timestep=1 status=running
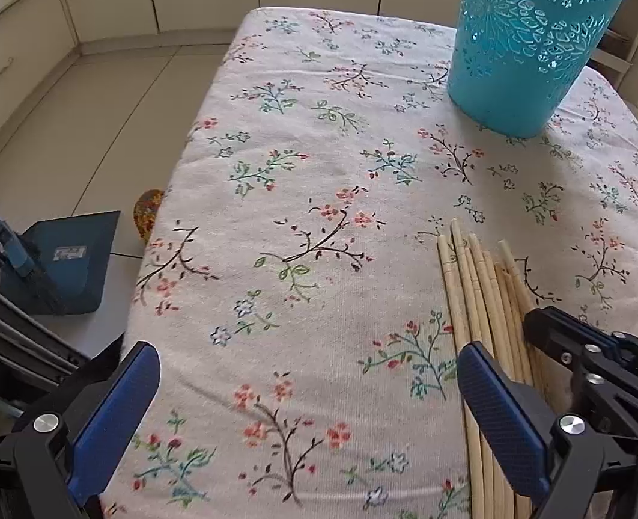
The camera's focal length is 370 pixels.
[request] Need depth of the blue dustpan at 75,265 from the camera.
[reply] 61.3cm.
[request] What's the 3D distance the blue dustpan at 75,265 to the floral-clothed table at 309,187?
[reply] 61.4cm.
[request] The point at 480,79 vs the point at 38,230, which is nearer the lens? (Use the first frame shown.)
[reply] The point at 480,79.
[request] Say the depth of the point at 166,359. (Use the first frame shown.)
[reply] 15.9cm.
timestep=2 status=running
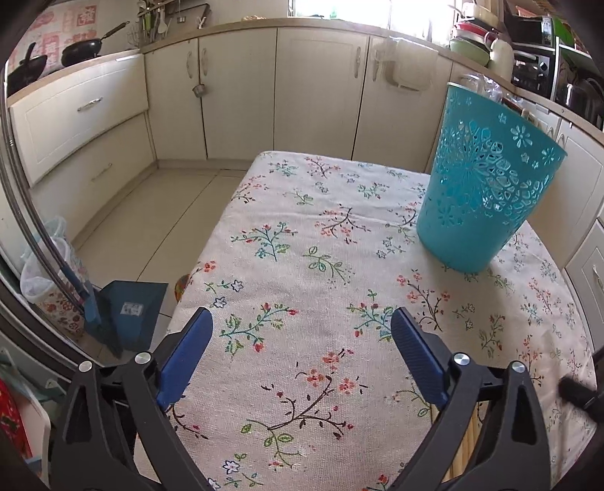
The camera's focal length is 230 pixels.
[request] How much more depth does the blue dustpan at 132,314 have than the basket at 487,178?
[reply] 40.7cm.
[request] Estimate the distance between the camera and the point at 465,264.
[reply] 18.4cm.
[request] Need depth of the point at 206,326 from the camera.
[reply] 10.5cm.
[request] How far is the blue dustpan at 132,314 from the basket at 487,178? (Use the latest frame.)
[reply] 79.6cm.
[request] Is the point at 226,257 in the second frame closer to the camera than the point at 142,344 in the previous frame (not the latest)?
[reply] No.
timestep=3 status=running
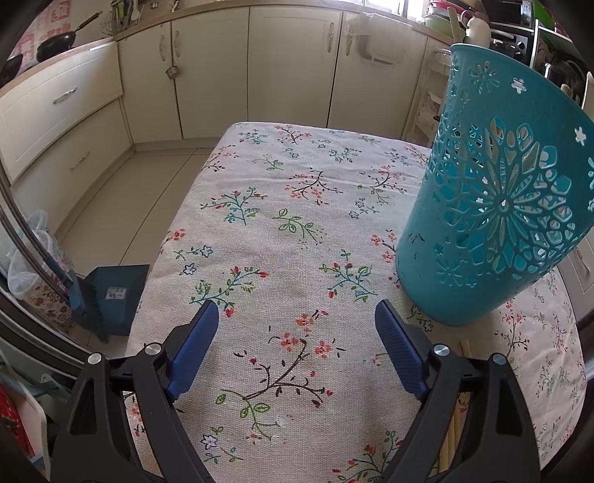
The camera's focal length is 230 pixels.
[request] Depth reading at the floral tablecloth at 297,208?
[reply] 19.4cm.
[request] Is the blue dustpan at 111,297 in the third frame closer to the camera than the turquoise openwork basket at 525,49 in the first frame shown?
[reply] No.
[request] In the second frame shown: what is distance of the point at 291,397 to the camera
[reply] 11.3cm.
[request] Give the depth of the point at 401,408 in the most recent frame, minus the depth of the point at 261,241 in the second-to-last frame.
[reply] -10.5cm.
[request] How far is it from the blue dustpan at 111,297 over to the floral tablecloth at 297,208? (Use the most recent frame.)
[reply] 66.1cm.
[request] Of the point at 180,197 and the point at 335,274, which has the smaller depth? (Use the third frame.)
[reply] The point at 335,274.
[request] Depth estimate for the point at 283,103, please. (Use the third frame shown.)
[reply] 87.6cm.
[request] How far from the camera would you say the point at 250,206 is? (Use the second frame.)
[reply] 23.2cm.
